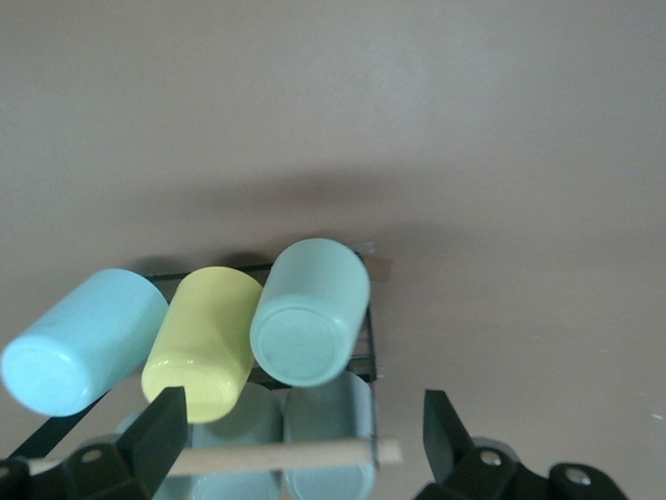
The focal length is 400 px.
Query: Does the ray from the fingers go within 39 millimeters of the cup near column 313, row 304? Format: JSON
Result: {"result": true}
Query: how far is the cup near column 313, row 304 in front of gripper along the direction its pointing
Report lengths in millimeters. Roughly is fine. Format: JSON
Result: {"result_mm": 56}
